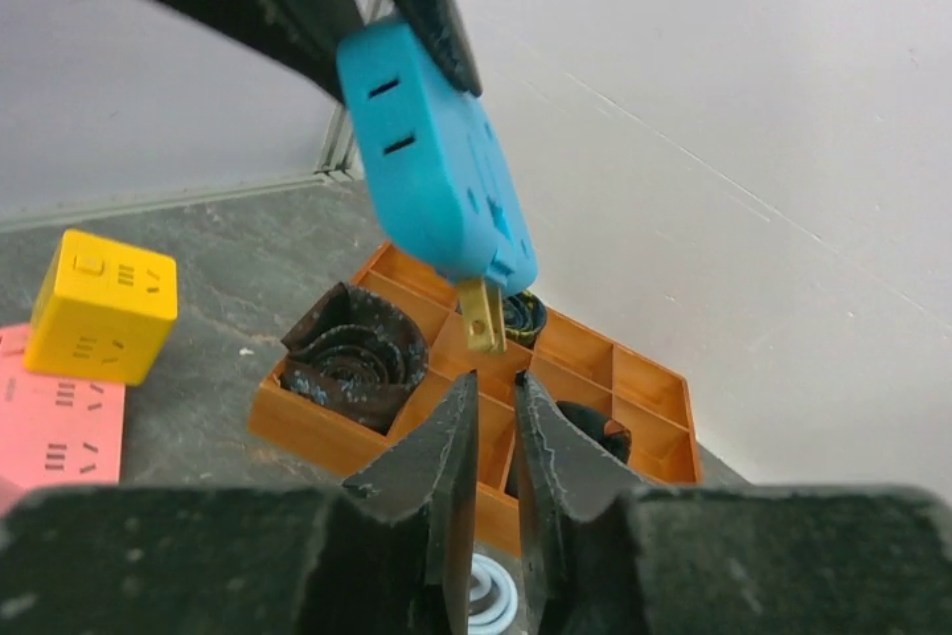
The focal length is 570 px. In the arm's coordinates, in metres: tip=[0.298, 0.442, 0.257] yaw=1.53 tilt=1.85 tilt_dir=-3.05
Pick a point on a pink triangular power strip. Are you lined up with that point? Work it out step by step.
Pink triangular power strip: at (32, 423)
Going straight down, the gripper lands: below the picture
Error right in the picture ≈ -0.170 m
Error up in the picture ≈ 0.099 m
Picture right, in the arm's axes = (cos(yaw), sin(yaw)) = (cos(1.53), sin(1.53)) = (0.041, 0.999)
Picture up, in the arm's axes = (-sin(yaw), cos(yaw)) = (-0.999, 0.041)
Move = error right × picture right + error up × picture up = -0.170 × (0.041, 0.999) + 0.099 × (-0.999, 0.041) = (-0.106, -0.166) m
New position = tip + move = (0.298, 0.442) + (-0.106, -0.166) = (0.192, 0.276) m
Length of the move = √((-0.106)² + (-0.166)²) = 0.197 m
Lined up (within 0.02 m)? 0.197 ≥ 0.02, so no
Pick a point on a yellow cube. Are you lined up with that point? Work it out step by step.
Yellow cube: at (106, 304)
Going straight down, the gripper lands: below the picture
Error right in the picture ≈ -0.161 m
Error up in the picture ≈ 0.141 m
Picture right, in the arm's axes = (cos(yaw), sin(yaw)) = (cos(1.53), sin(1.53)) = (0.041, 0.999)
Picture up, in the arm's axes = (-sin(yaw), cos(yaw)) = (-0.999, 0.041)
Move = error right × picture right + error up × picture up = -0.161 × (0.041, 0.999) + 0.141 × (-0.999, 0.041) = (-0.147, -0.155) m
New position = tip + move = (0.298, 0.442) + (-0.147, -0.155) = (0.151, 0.287) m
Length of the move = √((-0.147)² + (-0.155)²) = 0.214 m
Lined up (within 0.02 m)? 0.214 ≥ 0.02, so no
